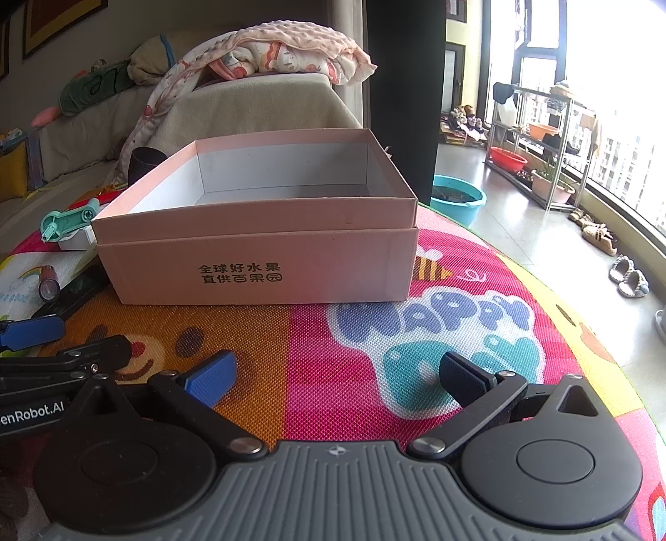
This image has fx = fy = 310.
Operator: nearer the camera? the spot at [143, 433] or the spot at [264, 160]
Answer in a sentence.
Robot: Checking the spot at [143, 433] against the spot at [264, 160], the one with less depth is the spot at [143, 433].
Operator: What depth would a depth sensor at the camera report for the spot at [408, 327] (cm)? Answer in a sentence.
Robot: From where the picture was taken, the spot at [408, 327] is about 17.6 centimetres away.
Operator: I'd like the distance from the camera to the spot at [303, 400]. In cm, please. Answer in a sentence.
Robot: The spot at [303, 400] appears at a camera distance of 14.0 centimetres.
